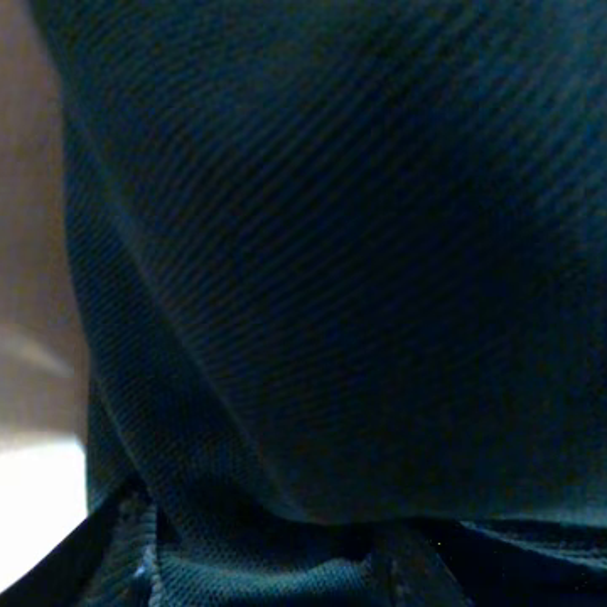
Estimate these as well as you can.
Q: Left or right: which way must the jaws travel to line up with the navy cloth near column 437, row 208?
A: right
